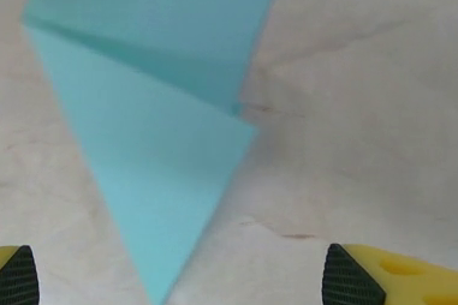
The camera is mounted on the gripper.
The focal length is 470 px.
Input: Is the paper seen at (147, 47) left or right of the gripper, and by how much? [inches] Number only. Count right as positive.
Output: -0.5
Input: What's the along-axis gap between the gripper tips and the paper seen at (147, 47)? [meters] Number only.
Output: 0.122
